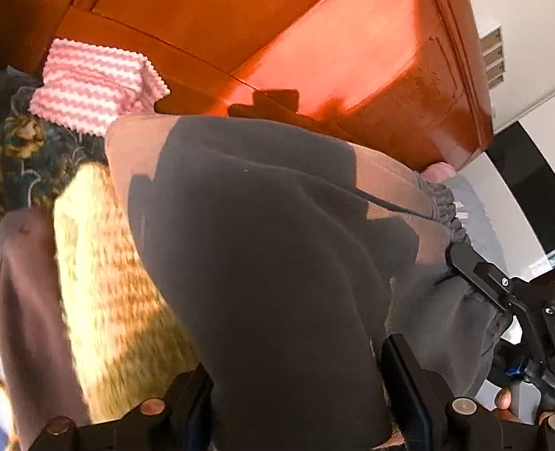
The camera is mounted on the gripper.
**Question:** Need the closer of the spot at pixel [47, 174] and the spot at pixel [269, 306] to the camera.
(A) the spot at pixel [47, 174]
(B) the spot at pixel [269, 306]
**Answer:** (B)

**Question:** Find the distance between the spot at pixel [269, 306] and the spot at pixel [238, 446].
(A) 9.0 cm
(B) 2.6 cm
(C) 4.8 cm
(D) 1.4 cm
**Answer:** (C)

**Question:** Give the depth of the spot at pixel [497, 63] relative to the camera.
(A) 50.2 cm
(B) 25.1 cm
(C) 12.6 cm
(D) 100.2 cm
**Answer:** (D)

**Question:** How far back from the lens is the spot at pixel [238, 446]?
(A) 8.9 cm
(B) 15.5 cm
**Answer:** (A)

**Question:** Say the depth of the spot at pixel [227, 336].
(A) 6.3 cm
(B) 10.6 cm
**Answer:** (B)

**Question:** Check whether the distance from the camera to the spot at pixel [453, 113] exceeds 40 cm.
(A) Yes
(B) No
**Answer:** (A)

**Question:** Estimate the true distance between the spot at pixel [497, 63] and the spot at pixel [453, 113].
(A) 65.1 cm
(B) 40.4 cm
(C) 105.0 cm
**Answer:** (B)

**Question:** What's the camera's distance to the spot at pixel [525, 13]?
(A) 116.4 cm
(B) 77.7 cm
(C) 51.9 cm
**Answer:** (B)

